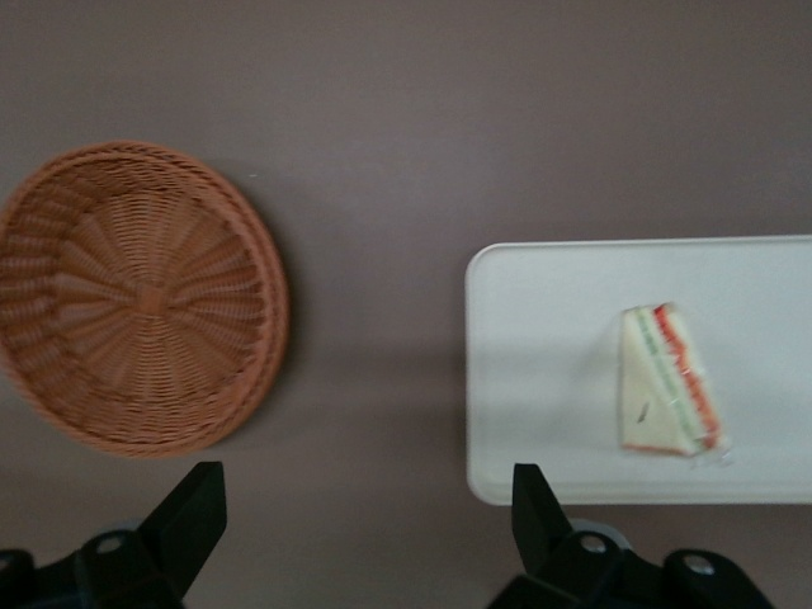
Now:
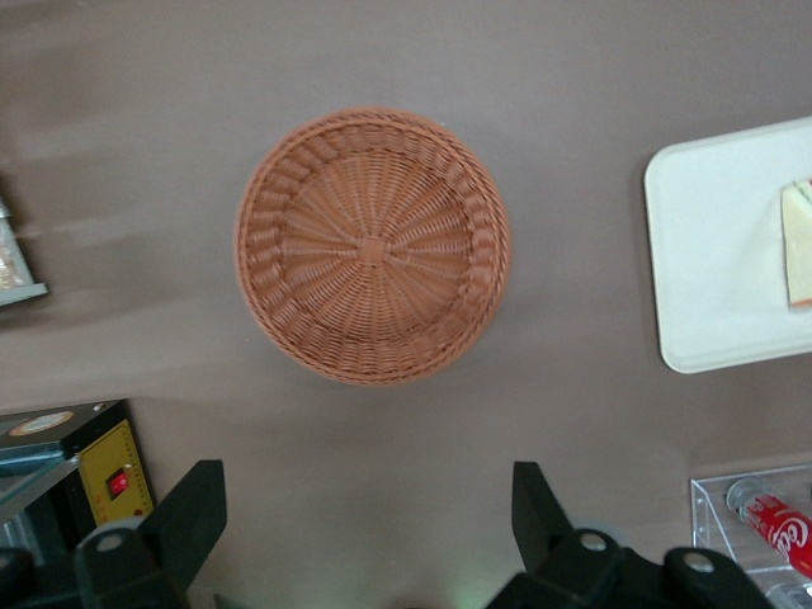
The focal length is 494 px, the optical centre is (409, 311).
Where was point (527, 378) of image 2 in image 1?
[315, 476]
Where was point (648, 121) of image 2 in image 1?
[481, 210]
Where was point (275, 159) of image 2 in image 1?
[37, 180]
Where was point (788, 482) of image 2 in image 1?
out of view
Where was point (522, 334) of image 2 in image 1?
[315, 424]
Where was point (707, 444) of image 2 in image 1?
hidden
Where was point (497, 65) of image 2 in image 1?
[320, 122]
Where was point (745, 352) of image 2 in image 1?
[567, 490]
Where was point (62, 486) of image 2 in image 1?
out of view
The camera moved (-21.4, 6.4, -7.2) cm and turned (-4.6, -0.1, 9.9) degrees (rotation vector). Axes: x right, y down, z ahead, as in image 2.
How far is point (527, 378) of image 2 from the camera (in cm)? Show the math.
Same point in image 1: (315, 476)
Lens distortion: small
Without the rotation = (315, 476) rotated by (4.6, 0.1, -9.9) degrees = (344, 446)
Shift in x = 344 − 527 = -183 px
Pixels from centre = 344 − 409 = -65 px
Depth = (focal length × move right − pixels from centre × move ahead) ÷ shift = (494 × (-21.4) − (-65) × (-7.2)) ÷ (-183) = (-10571.6 − 468) ÷ (-183) = -11039.6 ÷ (-183) = 60.3 cm
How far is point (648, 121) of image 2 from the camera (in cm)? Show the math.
Same point in image 1: (481, 210)
Lens distortion: small
Without the rotation = (481, 210) rotated by (4.6, 0.1, -9.9) degrees = (461, 157)
Shift in x = 461 − 648 = -187 px
Pixels from centre = 461 − 409 = 52 px
Depth = (focal length × move right − pixels from centre × move ahead) ÷ shift = (494 × (-21.4) − 52 × (-7.2)) ÷ (-187) = (-10571.6 − (-374.4)) ÷ (-187) = -10197.2 ÷ (-187) = 54.5 cm
